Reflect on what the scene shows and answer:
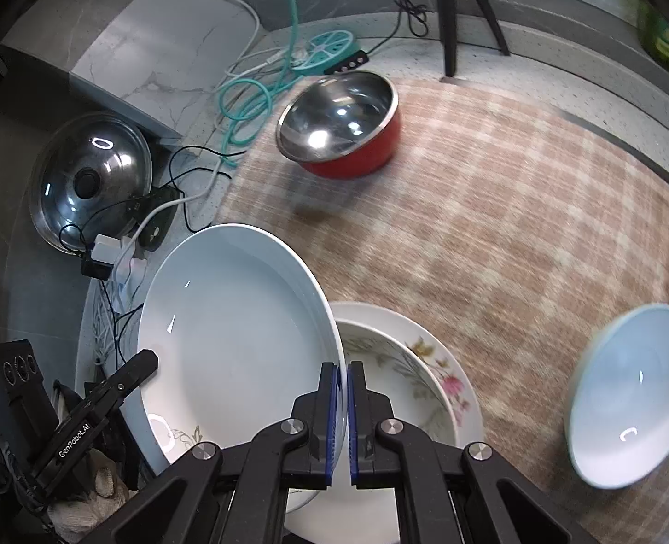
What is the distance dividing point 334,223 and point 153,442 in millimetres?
488

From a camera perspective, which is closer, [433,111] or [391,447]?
[391,447]

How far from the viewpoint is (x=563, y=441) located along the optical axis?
4.97 inches

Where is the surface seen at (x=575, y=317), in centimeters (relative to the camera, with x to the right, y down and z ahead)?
(17.0, 2.7, 14.5)

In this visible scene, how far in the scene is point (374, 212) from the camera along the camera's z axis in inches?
9.22

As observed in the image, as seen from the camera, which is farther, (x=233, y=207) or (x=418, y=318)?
(x=233, y=207)

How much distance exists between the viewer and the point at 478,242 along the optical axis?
192mm

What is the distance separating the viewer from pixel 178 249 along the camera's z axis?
173 mm

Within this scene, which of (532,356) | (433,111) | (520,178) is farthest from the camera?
(433,111)

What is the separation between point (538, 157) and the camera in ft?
0.593

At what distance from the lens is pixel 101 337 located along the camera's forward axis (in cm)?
50.5

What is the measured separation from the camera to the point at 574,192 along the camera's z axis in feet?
0.526

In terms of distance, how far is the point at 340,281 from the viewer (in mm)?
239

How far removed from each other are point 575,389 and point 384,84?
0.837ft

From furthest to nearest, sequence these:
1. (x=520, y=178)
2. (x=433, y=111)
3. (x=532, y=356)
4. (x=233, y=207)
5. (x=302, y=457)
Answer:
(x=233, y=207), (x=433, y=111), (x=520, y=178), (x=532, y=356), (x=302, y=457)

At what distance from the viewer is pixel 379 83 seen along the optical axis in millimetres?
206

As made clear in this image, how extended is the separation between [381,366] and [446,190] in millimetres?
147

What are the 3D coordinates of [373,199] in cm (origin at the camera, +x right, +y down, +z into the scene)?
(3.3, -6.2, 23.8)

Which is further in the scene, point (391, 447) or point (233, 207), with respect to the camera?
point (233, 207)

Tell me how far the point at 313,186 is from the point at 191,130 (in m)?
0.343

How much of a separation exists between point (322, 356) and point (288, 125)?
21.3 centimetres

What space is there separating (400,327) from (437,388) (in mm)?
48

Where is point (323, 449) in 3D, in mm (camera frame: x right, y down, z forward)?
(-3, 49, 67)
